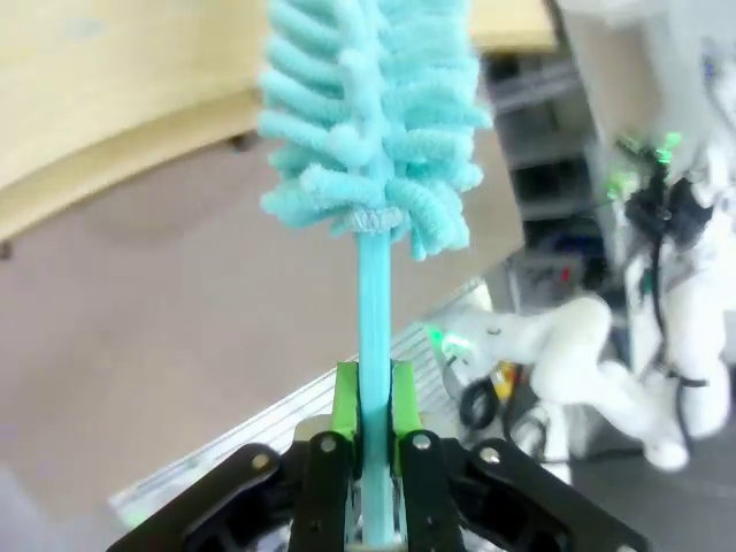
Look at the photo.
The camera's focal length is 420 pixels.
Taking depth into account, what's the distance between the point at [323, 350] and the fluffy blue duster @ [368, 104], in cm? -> 65.1
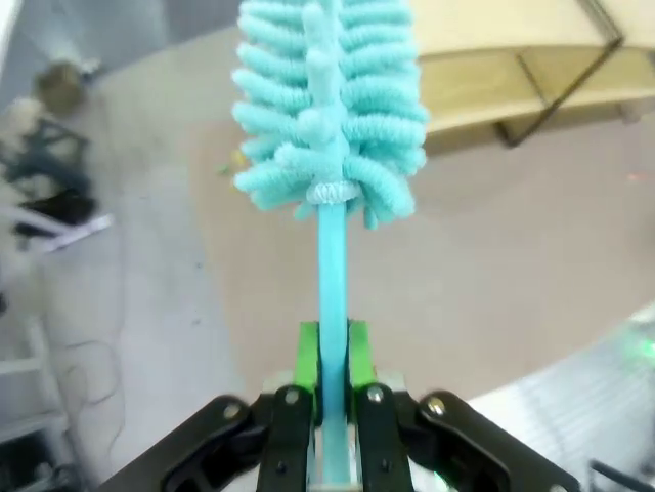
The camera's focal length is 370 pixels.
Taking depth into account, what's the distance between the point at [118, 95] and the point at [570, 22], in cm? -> 196.2
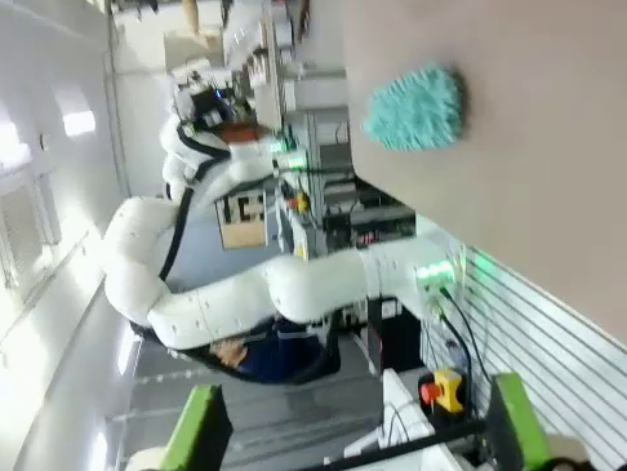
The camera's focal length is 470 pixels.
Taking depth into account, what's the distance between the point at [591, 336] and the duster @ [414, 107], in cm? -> 41.7
